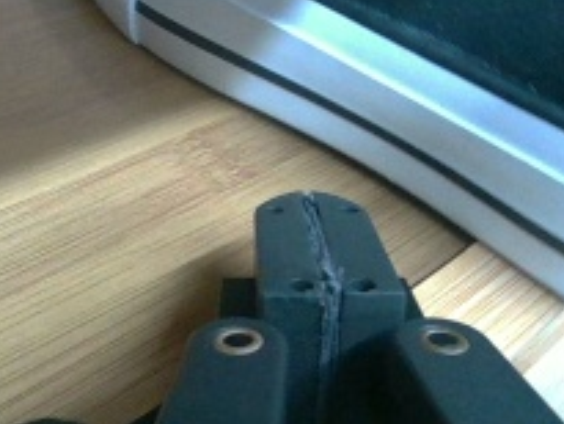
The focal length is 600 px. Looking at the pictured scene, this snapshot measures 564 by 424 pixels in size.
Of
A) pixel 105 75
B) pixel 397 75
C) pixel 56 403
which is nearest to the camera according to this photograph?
pixel 56 403

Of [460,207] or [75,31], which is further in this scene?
[75,31]

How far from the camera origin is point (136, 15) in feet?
0.501

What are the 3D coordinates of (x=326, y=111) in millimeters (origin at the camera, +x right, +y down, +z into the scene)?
(9, -21, 128)

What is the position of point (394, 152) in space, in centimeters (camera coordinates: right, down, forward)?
(2.3, -1.2, 12.4)

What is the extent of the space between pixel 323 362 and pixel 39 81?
106 mm

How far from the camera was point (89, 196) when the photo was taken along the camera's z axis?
0.401ft

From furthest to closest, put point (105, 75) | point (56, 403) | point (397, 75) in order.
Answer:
point (105, 75)
point (397, 75)
point (56, 403)

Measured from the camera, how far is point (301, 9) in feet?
0.394

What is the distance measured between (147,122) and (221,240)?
38 mm

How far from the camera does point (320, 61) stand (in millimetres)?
121

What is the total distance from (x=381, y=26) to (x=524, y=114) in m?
0.030

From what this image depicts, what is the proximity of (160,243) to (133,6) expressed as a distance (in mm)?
70

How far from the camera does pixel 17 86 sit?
0.141m

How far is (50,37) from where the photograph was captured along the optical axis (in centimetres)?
15.6

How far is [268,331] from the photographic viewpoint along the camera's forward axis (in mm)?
72

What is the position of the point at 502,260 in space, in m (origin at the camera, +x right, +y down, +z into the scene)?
(0.045, 0.010, 0.126)

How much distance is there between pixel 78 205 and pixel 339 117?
0.187ft

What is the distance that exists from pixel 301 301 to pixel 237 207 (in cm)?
5.5

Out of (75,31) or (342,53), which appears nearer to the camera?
(342,53)

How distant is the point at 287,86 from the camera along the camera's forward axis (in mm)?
131

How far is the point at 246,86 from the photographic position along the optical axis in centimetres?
13.9

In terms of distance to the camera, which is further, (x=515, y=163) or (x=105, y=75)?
(x=105, y=75)
